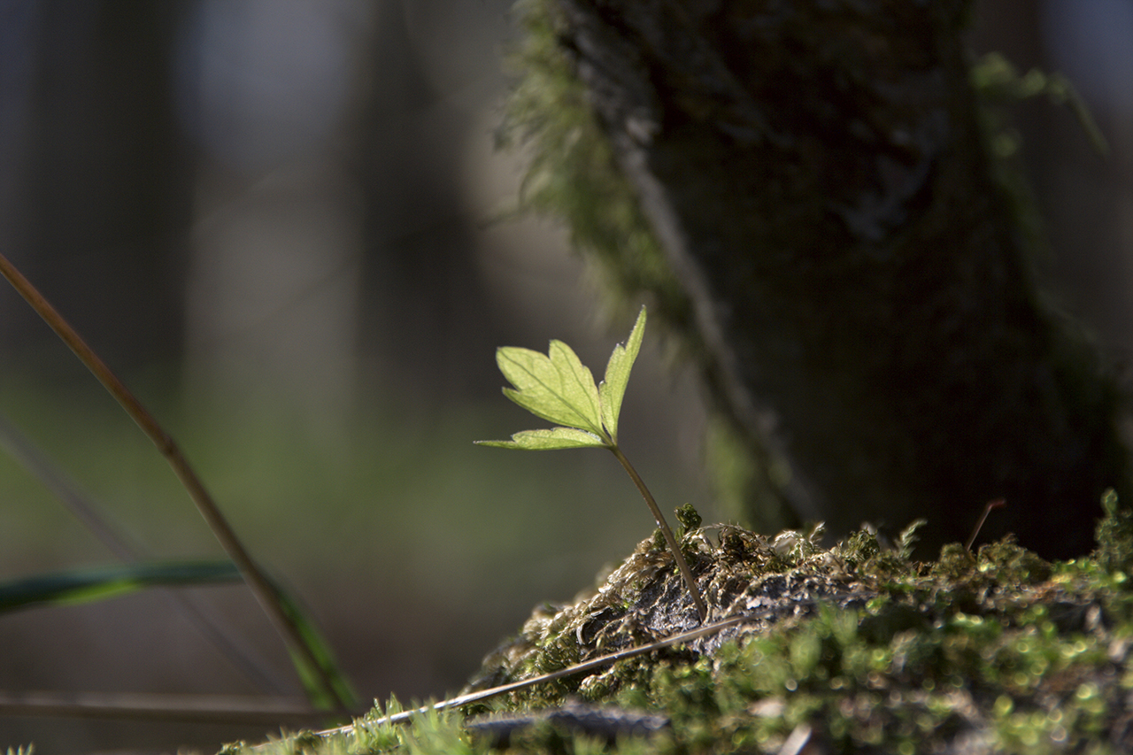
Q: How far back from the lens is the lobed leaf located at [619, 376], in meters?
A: 0.136 meters
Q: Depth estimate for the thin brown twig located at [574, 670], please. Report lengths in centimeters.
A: 13.7 centimeters
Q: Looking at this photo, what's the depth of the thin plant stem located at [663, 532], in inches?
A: 5.5 inches
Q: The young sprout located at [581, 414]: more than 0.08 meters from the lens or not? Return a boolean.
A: True
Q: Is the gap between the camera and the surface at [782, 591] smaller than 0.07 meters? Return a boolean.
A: False
